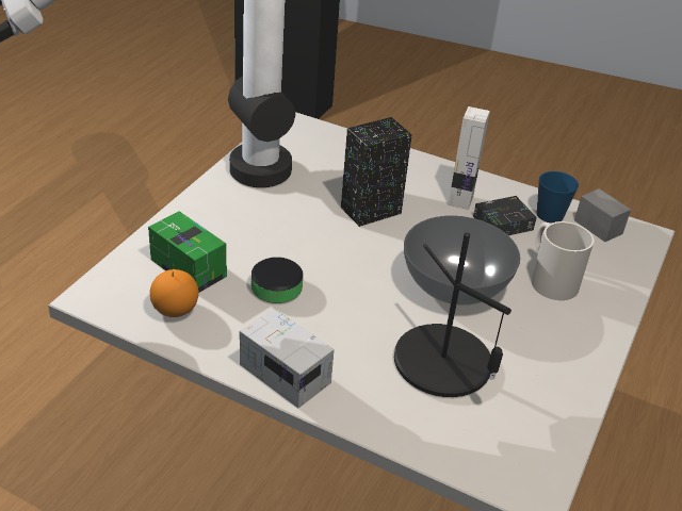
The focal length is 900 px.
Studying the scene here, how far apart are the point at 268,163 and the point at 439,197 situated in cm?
33.3

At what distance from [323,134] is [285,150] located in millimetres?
150

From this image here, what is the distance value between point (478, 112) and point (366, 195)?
0.816 ft

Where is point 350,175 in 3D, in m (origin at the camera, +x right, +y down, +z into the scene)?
(0.016, -0.144, 1.614)

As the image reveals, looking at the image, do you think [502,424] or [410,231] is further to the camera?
[410,231]

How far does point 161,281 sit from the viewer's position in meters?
1.39

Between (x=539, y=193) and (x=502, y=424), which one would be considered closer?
(x=502, y=424)

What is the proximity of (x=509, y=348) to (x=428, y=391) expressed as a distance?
0.17 m

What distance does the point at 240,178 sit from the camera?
171.2cm

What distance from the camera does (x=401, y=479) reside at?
2.08 metres

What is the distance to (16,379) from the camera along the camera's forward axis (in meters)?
2.23

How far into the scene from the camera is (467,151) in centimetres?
163.1

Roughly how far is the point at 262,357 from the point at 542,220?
0.66 metres

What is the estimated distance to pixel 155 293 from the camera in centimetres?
138.4

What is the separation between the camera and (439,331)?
4.651 feet

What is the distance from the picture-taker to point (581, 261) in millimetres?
1470

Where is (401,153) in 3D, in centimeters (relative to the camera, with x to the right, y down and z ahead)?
(10.5, -17.8, 158.6)

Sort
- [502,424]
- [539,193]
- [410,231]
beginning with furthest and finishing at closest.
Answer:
[539,193]
[410,231]
[502,424]

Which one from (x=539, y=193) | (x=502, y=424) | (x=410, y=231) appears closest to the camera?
(x=502, y=424)

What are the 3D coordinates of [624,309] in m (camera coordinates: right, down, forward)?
(0.468, 0.089, 1.511)

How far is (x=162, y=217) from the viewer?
5.325 ft

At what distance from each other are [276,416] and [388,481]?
0.85 metres
